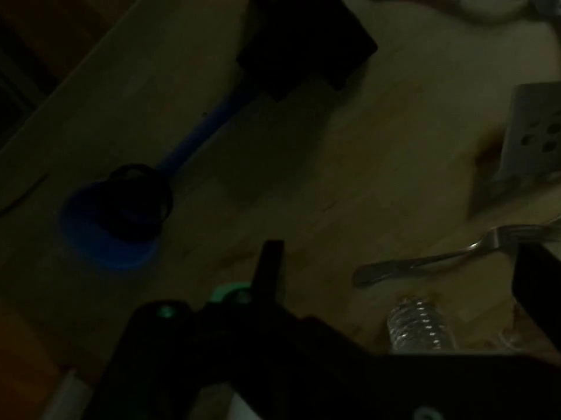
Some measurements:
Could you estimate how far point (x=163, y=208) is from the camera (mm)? 406 millimetres.
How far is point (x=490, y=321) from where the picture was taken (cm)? 47.8 centimetres.
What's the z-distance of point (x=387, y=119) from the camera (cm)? 37.5 centimetres.
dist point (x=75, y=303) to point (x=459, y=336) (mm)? 435 millimetres.
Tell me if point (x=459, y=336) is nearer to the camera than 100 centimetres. Yep.
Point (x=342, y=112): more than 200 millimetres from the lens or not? Yep.
